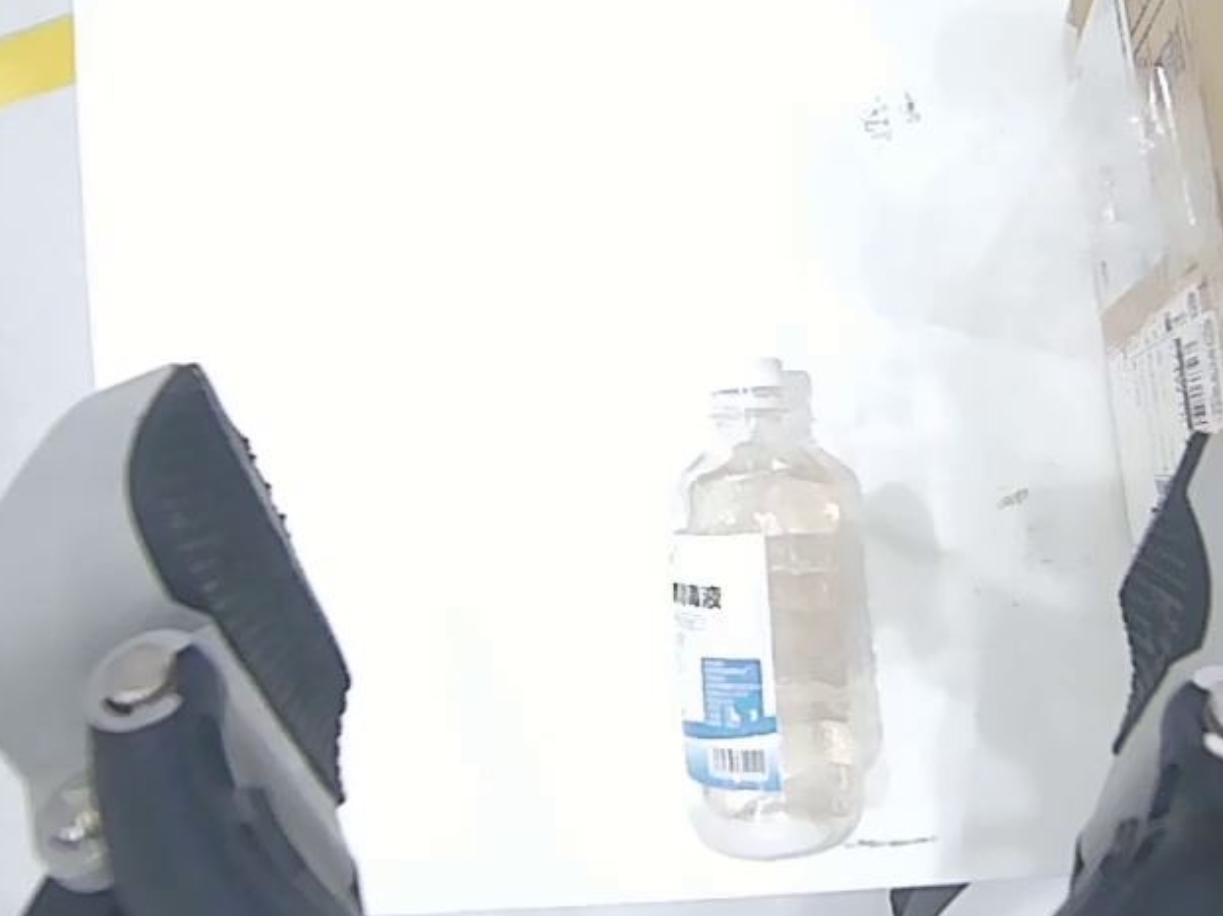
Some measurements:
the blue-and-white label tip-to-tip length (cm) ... 7.0
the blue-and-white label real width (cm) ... 2.6
